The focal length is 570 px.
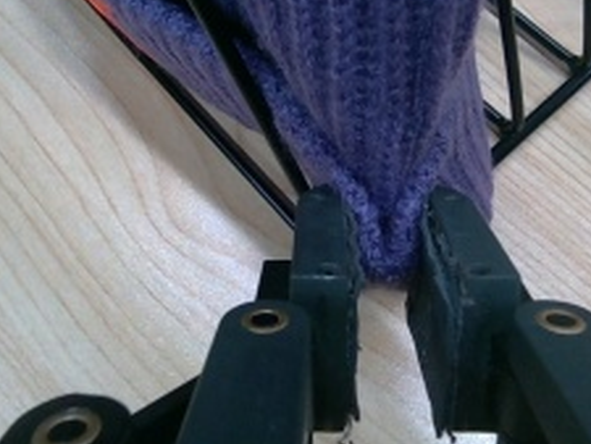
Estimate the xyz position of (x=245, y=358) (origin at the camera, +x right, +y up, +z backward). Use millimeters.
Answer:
(-5, -15, -62)

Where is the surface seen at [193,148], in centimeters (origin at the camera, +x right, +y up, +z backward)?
(-2.9, 2.1, -16.5)

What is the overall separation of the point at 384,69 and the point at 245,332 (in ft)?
0.113

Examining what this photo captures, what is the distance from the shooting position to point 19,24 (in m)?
0.184

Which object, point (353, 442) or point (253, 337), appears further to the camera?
point (353, 442)

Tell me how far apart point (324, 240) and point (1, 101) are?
14.0 cm

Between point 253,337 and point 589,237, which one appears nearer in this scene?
point 253,337

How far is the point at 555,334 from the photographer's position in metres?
0.065

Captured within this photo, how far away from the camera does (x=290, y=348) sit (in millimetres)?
64

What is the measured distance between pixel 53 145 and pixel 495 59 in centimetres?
13.3

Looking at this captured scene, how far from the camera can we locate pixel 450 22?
0.060 meters

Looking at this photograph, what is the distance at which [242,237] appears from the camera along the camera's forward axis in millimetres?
156

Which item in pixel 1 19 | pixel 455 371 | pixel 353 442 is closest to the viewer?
pixel 455 371

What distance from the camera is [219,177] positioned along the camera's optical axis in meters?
0.162

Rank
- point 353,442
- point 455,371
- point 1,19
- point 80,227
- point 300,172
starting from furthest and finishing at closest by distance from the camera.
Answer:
1. point 1,19
2. point 80,227
3. point 353,442
4. point 300,172
5. point 455,371

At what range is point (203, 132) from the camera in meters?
0.167

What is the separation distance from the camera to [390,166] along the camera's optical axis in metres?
0.079

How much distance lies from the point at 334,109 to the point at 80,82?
5.04 inches

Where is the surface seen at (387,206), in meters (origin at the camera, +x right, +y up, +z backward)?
(0.014, 0.002, -0.085)

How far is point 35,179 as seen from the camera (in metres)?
0.166

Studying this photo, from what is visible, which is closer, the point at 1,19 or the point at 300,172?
the point at 300,172
